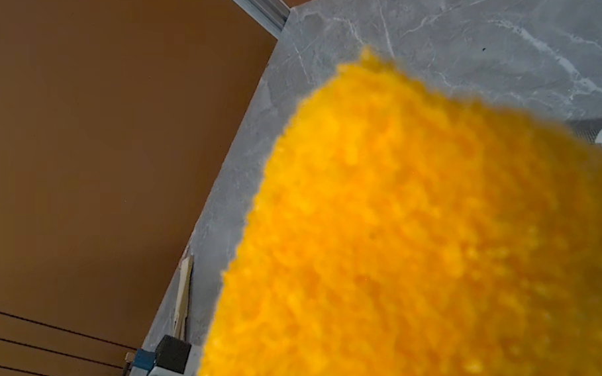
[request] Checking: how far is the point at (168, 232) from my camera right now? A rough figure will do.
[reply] 0.78m.
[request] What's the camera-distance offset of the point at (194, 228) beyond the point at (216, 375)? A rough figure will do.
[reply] 0.74m.
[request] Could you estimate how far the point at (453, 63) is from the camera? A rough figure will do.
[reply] 0.46m.
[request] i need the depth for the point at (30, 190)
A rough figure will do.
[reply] 0.68m.
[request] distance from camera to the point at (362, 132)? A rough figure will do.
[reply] 0.05m.
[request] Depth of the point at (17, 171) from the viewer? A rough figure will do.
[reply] 0.67m.
